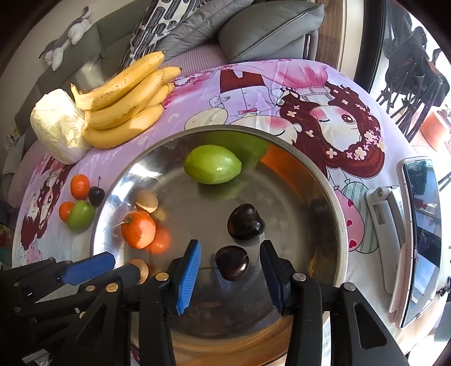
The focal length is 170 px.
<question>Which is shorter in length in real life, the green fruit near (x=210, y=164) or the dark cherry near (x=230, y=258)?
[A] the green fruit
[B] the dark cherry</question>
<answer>[B] the dark cherry</answer>
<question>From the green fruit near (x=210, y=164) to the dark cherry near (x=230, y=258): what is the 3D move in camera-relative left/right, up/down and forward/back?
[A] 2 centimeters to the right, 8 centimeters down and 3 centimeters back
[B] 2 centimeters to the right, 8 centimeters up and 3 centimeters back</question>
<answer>[A] 2 centimeters to the right, 8 centimeters down and 3 centimeters back</answer>
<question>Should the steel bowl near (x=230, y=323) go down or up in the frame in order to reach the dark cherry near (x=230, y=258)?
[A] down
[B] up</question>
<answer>[B] up</answer>
